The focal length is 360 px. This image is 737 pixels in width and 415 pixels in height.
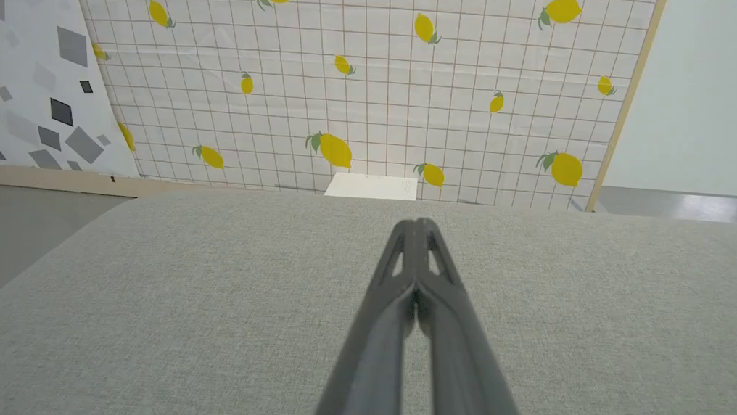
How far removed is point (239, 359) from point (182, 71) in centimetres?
87.5

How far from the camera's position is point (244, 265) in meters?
0.317

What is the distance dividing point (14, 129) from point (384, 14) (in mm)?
1116

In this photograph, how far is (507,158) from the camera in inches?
34.70

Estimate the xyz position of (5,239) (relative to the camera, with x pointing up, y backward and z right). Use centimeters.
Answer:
(-8.6, -99.1, -96.7)

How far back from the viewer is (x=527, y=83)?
78.1 cm

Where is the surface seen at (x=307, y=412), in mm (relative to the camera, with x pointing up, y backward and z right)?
(-113, -199, -33)

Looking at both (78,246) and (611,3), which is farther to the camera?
(611,3)

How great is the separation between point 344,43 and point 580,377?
30.87 inches

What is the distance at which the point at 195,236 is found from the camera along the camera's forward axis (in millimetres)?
361

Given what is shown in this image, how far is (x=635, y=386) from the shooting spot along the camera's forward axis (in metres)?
0.203

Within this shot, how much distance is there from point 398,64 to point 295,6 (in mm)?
252

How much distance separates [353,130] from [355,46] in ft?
0.646

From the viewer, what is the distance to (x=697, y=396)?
194 mm

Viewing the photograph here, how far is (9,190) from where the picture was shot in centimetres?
119.2

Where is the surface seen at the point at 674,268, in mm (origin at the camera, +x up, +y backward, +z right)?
(-57, -301, 284)

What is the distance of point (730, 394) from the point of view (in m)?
0.193

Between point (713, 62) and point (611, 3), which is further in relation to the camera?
point (713, 62)

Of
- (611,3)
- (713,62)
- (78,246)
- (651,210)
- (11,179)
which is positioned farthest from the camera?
(11,179)

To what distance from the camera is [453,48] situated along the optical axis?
0.773 metres

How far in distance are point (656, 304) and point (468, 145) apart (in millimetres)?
664

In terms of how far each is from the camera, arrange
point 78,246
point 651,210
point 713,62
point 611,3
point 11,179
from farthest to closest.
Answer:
point 11,179
point 651,210
point 713,62
point 611,3
point 78,246

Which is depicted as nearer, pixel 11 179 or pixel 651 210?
pixel 651 210
